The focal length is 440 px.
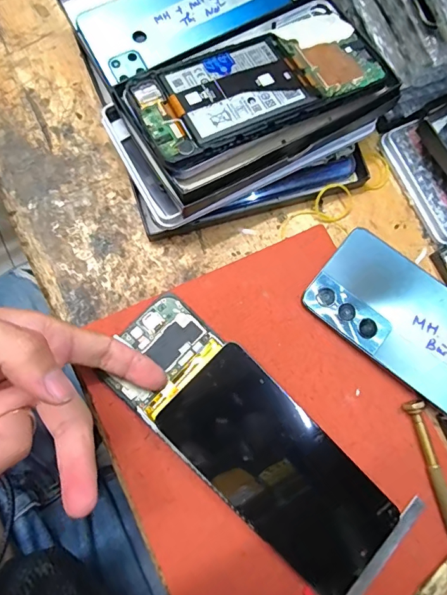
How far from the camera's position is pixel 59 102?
1.098ft

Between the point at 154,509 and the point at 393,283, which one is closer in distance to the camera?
the point at 154,509

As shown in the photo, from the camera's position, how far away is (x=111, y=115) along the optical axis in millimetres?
310

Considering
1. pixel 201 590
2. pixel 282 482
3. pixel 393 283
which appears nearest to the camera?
pixel 201 590

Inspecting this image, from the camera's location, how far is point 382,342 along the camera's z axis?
30.3 centimetres

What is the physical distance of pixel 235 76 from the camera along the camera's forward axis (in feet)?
0.914

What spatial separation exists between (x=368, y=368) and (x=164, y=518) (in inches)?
6.66

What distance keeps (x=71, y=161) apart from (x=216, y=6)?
16.3 cm

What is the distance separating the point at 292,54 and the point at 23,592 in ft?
1.276

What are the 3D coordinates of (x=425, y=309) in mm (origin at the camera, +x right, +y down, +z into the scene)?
(142, 8, 307)

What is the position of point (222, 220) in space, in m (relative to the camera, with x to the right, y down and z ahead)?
(-0.001, -0.057, 0.321)

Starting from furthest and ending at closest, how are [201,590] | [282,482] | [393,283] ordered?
[282,482], [393,283], [201,590]

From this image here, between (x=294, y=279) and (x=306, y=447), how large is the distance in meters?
0.451

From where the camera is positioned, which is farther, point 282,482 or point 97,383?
point 282,482

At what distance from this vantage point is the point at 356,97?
0.922 feet

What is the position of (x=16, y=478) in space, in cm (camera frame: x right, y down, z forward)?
(-19.1, 16.7, 41.0)

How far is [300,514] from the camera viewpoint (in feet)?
3.057

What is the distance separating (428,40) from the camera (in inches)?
10.66

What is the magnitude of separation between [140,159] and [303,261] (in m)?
0.138

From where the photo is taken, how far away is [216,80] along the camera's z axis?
0.909 ft

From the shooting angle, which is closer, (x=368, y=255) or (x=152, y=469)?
(x=152, y=469)

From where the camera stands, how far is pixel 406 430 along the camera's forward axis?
1.004ft

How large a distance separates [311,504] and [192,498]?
0.745 meters
